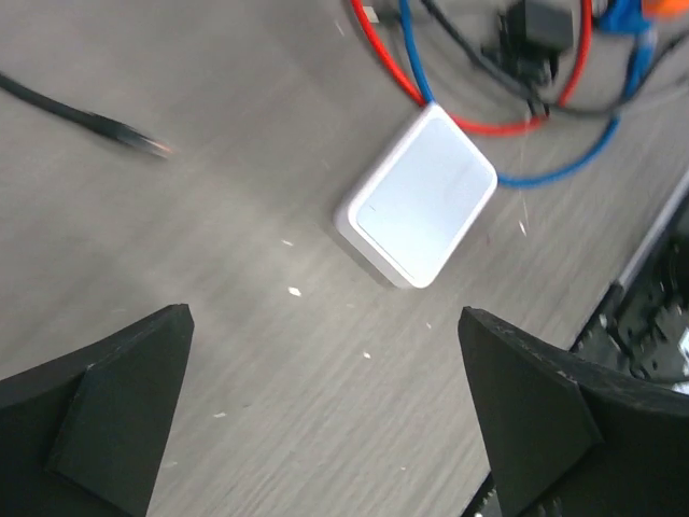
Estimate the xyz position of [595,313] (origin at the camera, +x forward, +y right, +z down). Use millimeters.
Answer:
(379, 203, 45)

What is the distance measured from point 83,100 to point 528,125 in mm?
304

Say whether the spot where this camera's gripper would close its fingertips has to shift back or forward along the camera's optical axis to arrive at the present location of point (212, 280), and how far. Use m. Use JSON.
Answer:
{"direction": "forward", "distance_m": 0.106}

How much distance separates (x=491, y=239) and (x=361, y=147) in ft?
0.388

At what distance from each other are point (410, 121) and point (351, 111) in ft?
0.145

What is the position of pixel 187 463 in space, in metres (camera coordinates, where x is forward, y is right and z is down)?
(0.243, -0.083, 0.109)

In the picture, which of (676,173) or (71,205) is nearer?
(71,205)

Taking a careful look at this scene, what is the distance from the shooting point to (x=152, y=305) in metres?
0.241

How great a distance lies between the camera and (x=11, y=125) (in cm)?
22.0

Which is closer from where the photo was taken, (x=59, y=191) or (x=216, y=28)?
(x=59, y=191)

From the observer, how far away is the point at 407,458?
0.977 ft

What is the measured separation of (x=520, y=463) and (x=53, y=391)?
0.316 feet

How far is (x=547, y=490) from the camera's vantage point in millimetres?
92

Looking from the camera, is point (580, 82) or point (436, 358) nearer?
point (436, 358)

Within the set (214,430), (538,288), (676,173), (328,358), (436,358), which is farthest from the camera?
(676,173)

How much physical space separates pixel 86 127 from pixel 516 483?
0.242m

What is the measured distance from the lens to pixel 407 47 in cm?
31.0

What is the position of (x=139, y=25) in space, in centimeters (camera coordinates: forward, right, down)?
(24.8, -11.1, -12.6)

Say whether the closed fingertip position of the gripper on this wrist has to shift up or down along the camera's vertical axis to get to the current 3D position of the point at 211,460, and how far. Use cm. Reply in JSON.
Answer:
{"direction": "down", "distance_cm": 9.1}

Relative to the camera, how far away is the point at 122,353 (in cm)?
10.1

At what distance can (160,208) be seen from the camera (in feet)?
0.807

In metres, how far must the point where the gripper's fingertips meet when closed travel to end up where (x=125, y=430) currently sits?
0.066

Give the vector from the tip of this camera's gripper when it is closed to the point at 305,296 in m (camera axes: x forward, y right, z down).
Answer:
(0.128, -0.016, 0.004)

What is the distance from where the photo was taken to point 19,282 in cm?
21.7

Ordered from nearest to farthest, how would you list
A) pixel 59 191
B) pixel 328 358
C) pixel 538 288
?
1. pixel 59 191
2. pixel 328 358
3. pixel 538 288

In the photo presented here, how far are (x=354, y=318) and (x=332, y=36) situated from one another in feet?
0.590

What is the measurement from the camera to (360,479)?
0.283 meters
